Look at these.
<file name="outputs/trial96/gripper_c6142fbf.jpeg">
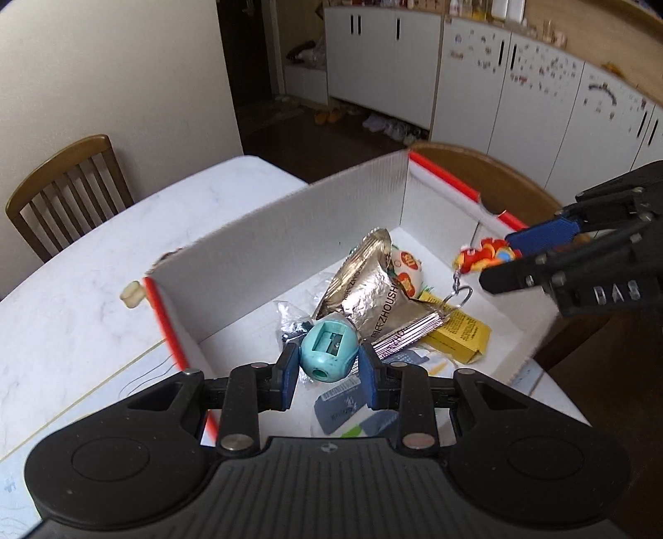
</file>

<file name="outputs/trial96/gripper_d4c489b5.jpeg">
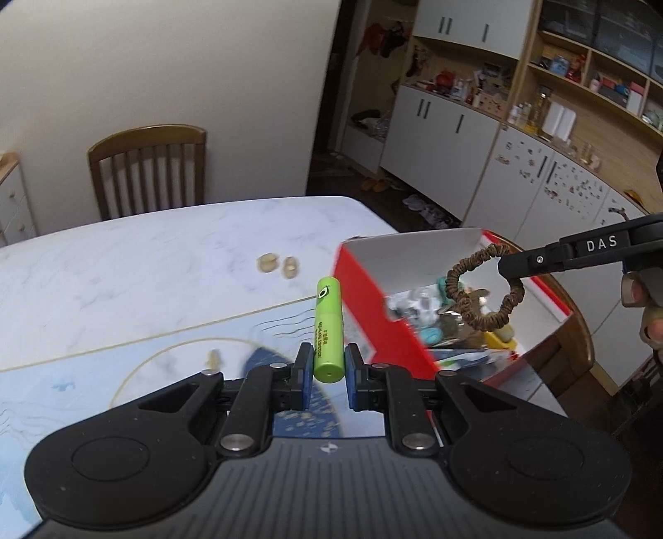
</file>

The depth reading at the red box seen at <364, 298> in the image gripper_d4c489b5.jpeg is 0.326 meters.
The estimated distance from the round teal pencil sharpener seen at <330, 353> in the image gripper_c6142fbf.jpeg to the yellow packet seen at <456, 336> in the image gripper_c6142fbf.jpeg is 0.153 meters.
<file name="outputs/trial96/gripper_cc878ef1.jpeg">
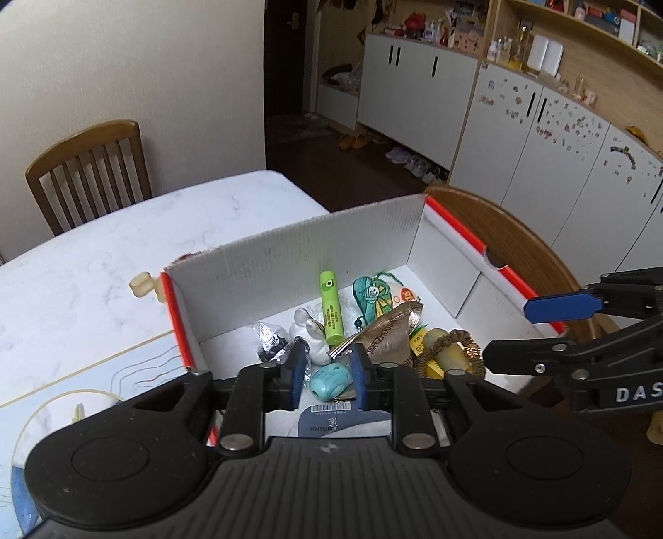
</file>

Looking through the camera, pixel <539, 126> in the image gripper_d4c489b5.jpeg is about 1.586 meters away.
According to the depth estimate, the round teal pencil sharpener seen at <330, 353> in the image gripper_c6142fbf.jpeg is 0.144 meters from the camera.
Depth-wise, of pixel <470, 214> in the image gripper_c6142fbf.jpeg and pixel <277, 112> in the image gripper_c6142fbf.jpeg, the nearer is pixel <470, 214> in the image gripper_c6142fbf.jpeg.
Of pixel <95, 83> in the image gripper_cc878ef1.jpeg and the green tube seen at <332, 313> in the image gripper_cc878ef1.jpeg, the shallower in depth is the green tube seen at <332, 313> in the image gripper_cc878ef1.jpeg.
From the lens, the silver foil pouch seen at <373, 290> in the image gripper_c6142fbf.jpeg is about 0.241 meters away.
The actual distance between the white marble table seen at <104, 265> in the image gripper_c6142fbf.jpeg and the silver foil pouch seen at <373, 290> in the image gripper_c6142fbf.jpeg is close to 0.385 meters.
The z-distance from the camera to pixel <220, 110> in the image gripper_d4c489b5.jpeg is 1.036 meters.
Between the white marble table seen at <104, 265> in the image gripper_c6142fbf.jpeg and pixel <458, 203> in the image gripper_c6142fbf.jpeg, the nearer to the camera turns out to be pixel <458, 203> in the image gripper_c6142fbf.jpeg.
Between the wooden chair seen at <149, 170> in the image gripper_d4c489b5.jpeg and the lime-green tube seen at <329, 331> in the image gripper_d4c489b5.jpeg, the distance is 1.166 meters.
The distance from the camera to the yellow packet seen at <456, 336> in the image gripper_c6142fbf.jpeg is 0.249 meters.
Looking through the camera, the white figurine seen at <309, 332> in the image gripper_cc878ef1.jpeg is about 0.273 meters away.
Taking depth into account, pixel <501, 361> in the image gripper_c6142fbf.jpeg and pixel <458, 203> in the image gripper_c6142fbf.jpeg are 0.161 meters apart.
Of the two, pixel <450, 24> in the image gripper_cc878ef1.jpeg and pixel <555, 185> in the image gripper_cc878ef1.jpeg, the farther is pixel <450, 24> in the image gripper_cc878ef1.jpeg.
